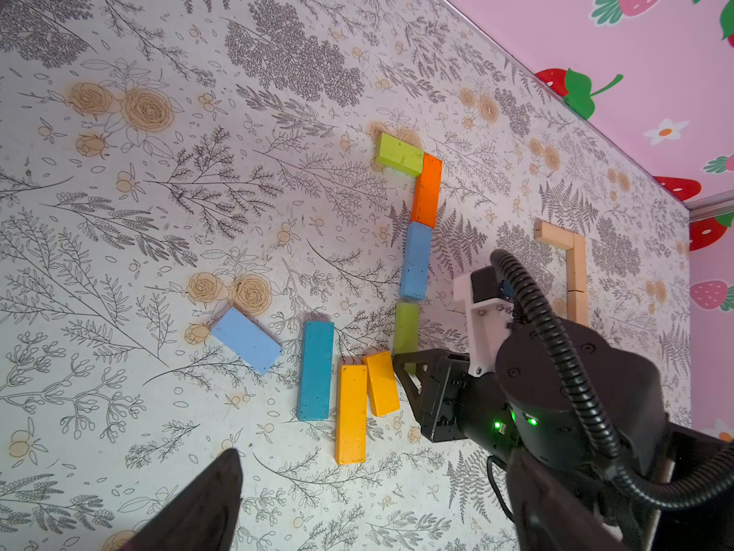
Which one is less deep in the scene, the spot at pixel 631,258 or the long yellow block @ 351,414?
The long yellow block @ 351,414.
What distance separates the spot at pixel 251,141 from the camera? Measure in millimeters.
325 millimeters.
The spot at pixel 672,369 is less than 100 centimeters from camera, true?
Yes.
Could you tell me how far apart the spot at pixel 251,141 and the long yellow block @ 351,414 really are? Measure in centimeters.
28.1 centimeters.
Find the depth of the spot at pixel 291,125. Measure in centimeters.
34.4 centimeters.
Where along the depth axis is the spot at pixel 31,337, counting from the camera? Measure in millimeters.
238 millimeters.
